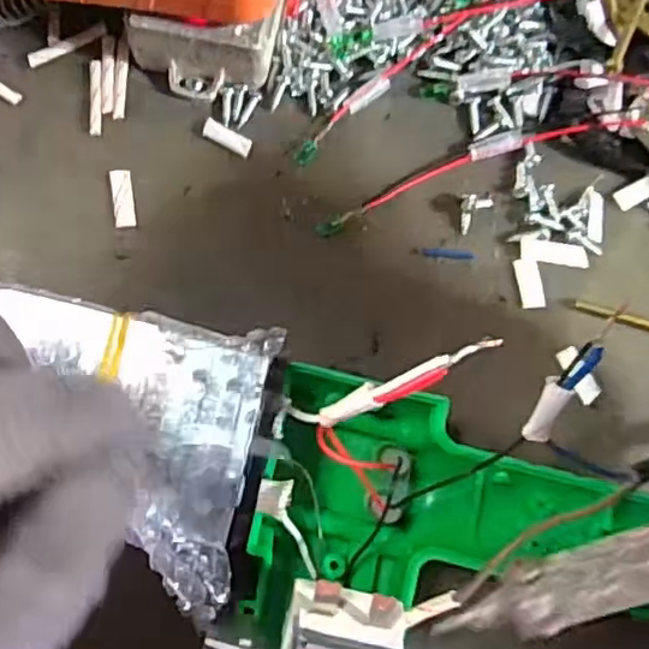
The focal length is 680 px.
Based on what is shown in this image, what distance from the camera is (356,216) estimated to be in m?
0.26

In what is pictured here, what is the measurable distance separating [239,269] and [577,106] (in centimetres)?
14.4

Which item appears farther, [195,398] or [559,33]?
[559,33]

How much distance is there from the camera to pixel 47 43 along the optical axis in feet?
0.80

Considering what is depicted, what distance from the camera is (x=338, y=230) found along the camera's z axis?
25.4cm

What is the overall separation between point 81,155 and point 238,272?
0.08m

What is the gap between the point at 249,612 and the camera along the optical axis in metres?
0.21

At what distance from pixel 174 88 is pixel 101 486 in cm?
17.2

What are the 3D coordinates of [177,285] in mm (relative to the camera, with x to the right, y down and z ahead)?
(-53, -14, 239)

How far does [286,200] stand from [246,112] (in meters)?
0.04

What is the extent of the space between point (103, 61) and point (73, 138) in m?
0.03

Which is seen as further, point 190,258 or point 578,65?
point 578,65

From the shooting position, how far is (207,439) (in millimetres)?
204

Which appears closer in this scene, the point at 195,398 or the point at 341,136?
the point at 195,398

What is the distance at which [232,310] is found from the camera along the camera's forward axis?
0.24 m

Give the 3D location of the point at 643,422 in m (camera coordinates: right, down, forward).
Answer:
(0.106, 0.032, 0.261)

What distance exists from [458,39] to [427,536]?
0.18 meters

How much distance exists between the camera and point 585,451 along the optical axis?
0.26m

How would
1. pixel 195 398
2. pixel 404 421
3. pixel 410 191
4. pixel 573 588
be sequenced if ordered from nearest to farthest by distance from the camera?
1. pixel 573 588
2. pixel 195 398
3. pixel 404 421
4. pixel 410 191

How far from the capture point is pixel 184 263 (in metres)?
0.24

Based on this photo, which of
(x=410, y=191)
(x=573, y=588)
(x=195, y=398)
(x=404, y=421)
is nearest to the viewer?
(x=573, y=588)

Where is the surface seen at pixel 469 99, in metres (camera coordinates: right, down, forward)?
(0.054, -0.088, 0.268)

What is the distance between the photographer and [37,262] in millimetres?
234
